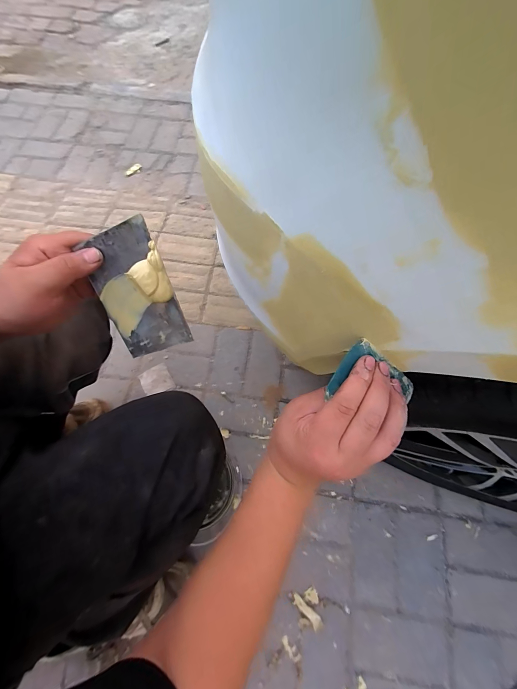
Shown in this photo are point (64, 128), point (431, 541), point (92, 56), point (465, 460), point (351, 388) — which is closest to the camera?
point (351, 388)

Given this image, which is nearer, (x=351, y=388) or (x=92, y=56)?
(x=351, y=388)

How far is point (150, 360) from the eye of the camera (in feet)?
2.611

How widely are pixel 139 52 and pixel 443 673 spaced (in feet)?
8.264

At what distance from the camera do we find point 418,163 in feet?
0.434

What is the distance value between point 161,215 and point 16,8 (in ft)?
5.842

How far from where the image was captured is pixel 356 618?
0.567m

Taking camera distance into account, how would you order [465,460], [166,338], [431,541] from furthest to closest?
[431,541], [465,460], [166,338]

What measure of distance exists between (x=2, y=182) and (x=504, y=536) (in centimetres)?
189.2

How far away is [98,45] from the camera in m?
1.486

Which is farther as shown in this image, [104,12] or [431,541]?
[104,12]

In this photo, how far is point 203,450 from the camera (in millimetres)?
363

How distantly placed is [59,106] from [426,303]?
1775mm

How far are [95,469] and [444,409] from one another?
0.384 meters

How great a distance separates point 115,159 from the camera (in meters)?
1.113

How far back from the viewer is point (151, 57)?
55.34 inches

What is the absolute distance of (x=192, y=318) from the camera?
840 mm

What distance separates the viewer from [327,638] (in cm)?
54.9

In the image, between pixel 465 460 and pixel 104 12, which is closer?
pixel 465 460

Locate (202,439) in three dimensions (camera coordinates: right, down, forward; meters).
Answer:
(-0.073, 0.125, 0.370)

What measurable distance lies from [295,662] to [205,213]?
1.214 meters

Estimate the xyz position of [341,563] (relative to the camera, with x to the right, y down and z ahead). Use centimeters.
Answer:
(18.1, 47.6, 61.1)

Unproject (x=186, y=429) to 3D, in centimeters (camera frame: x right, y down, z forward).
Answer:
(-9.3, 11.0, 36.3)
